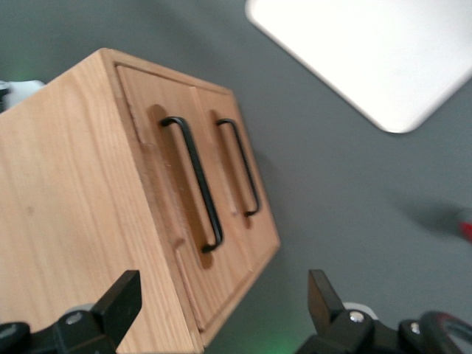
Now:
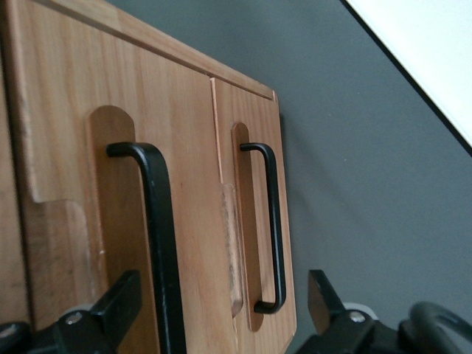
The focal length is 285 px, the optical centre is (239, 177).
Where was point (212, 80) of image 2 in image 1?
[194, 87]
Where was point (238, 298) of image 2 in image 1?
[235, 211]
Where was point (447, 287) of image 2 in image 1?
[359, 186]
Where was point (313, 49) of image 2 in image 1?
[250, 59]
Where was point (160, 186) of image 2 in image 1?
[188, 136]
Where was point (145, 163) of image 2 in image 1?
[180, 127]
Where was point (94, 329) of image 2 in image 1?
on the gripper
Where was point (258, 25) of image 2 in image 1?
[212, 49]
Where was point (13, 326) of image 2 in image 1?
on the gripper
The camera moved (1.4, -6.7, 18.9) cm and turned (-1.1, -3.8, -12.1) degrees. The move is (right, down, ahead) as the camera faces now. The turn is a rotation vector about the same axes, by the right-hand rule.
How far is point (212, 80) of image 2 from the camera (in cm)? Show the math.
In image 1: (194, 87)
Lens distortion: small
With the camera's turn undone = (194, 87) rotated by (1.1, 3.8, 12.1) degrees = (233, 76)
Disparity in x = 233 − 212 = 21 px
Pixels from centre = 233 − 239 = -6 px
Depth = (focal length × move right − pixels from centre × move ahead) / disparity = (285 × 1.4 − (-6) × 18.9) / 21 = (399 − (-113.4)) / 21 = 512.4 / 21 = 24.4 cm
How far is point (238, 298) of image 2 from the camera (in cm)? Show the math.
In image 1: (235, 211)
Lens distortion: small
With the camera's turn undone = (235, 211) rotated by (1.1, 3.8, 12.1) degrees = (247, 206)
Disparity in y = 206 − 298 = -92 px
Pixels from centre = 206 − 177 = 29 px
Depth = (focal length × move down − pixels from centre × move ahead) / disparity = (285 × (-6.7) − 29 × 18.9) / (-92) = (-1909.5 − 548.1) / (-92) = -2457.6 / (-92) = 26.7 cm
